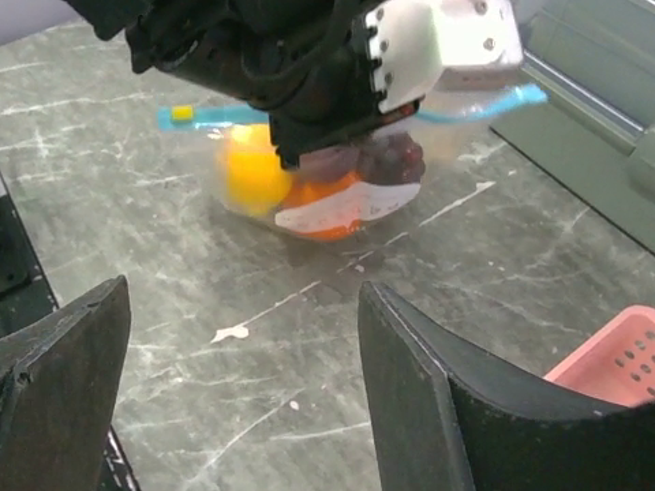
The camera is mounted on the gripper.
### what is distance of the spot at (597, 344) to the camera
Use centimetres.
Estimated at 44.3 centimetres.

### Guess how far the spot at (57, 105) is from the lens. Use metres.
That's 0.656 metres.

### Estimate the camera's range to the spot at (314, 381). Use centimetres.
49.9 centimetres, roughly.

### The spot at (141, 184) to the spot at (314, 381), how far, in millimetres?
Looks like 272 millimetres.

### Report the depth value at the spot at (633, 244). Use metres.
I'd estimate 0.590 metres.

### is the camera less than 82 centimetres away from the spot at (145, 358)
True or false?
True

